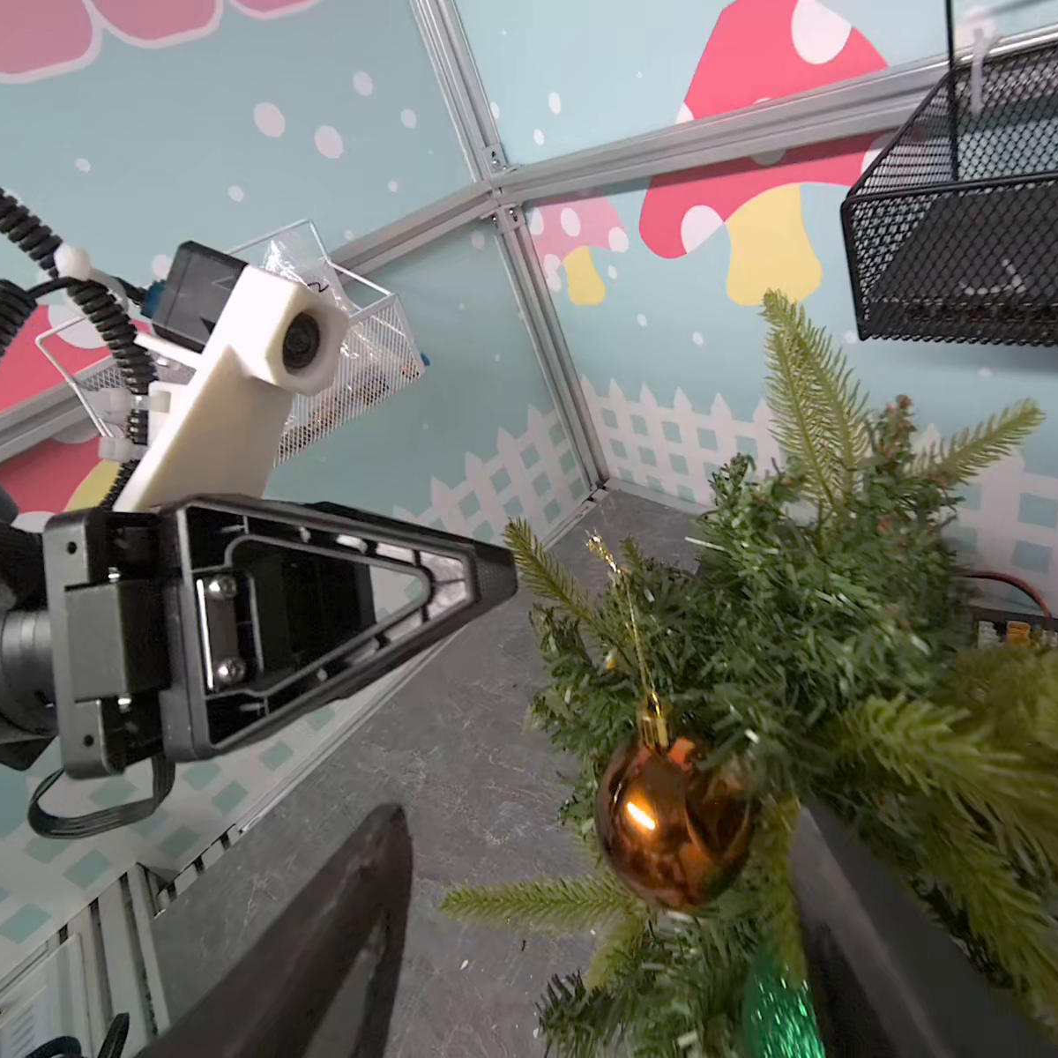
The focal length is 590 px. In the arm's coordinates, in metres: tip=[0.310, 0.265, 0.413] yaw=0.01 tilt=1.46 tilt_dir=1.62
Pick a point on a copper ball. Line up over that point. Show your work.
Copper ball: at (673, 813)
Spot straight below the gripper: below the image
Gap right in the image ~ 0.000 m
Gap up in the image ~ 0.043 m
Image right, in the arm's axes = (cos(yaw), sin(yaw)) = (cos(0.01), sin(0.01)) = (1.000, 0.010)
Image up, in the arm's axes = (-sin(yaw), cos(yaw)) = (-0.010, 1.000)
Move = gap right * image right + gap up * image up = 0.000 * (1.000, 0.010) + 0.043 * (-0.010, 1.000) = (0.000, 0.043) m
Target = tip + move = (0.310, 0.265) + (0.000, 0.043) = (0.310, 0.308) m
Distance to move = sqrt(0.000**2 + 0.043**2) = 0.043 m
Lined up already (within 0.02 m)? 0.043 >= 0.02, so no
